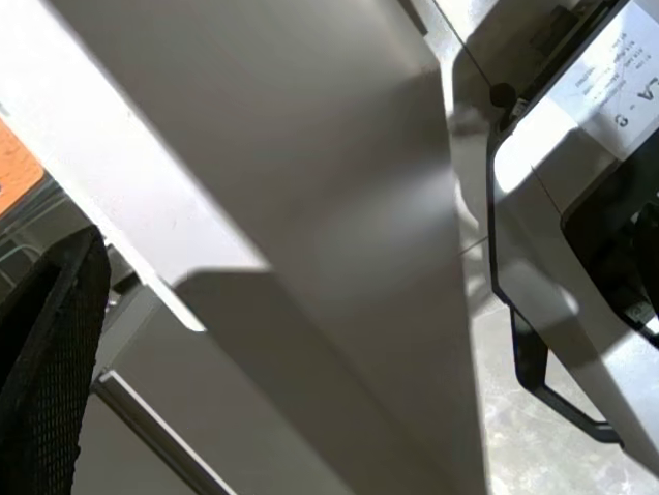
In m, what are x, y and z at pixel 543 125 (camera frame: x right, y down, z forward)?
(0.194, -0.111, 0.626)

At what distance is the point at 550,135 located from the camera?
62.9cm

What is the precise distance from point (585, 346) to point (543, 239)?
0.442 feet

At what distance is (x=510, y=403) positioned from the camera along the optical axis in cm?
105.5

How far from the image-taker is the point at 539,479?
1.106m

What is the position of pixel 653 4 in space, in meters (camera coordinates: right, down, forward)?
(0.271, -0.203, 0.577)

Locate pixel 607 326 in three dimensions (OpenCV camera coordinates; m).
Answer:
(0.286, 0.082, 0.697)

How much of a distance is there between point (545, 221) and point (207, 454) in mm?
393

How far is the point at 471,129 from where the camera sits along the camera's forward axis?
89.5cm

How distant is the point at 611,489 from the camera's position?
43.26 inches

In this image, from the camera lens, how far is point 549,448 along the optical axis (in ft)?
3.543

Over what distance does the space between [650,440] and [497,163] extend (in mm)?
371

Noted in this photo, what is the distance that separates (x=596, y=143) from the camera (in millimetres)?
626

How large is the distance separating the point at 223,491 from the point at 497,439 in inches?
23.59

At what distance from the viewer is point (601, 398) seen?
2.441 feet

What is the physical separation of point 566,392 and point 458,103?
38.9 cm

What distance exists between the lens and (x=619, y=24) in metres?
0.586

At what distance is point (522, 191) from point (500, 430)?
549mm
